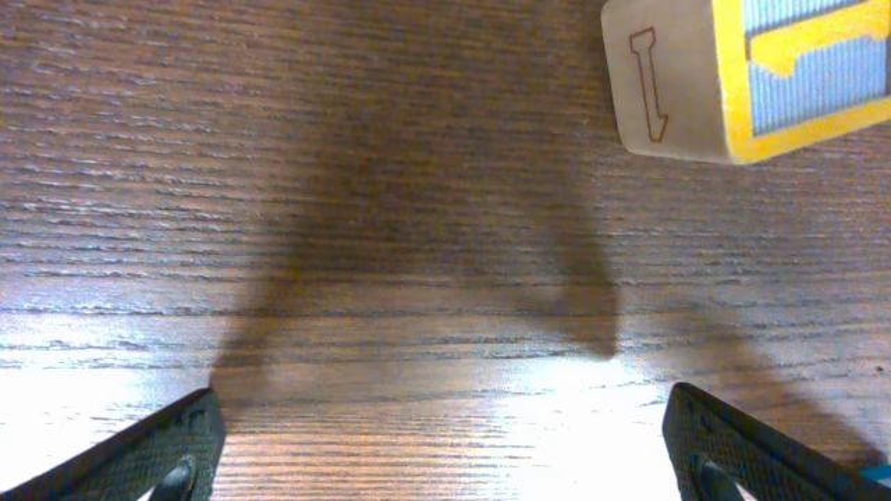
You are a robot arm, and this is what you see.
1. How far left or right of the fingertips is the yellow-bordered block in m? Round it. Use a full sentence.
The side-to-side move that centers the gripper on the yellow-bordered block is 0.04 m right.
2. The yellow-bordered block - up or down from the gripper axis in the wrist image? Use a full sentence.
Going by the hand-eye camera, the hand must shift toward the yellow-bordered block up.
